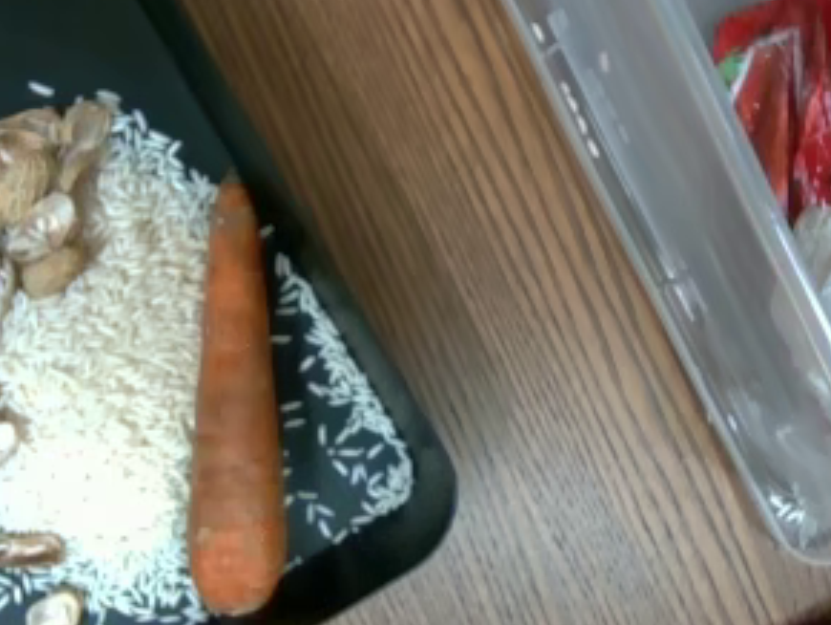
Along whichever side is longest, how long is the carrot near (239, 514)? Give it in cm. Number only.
12.4
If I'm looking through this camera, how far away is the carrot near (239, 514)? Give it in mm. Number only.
264
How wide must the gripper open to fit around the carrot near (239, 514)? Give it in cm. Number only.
2.1
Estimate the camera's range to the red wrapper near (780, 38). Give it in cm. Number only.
29.0
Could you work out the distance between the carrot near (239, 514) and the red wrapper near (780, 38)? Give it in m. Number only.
0.219
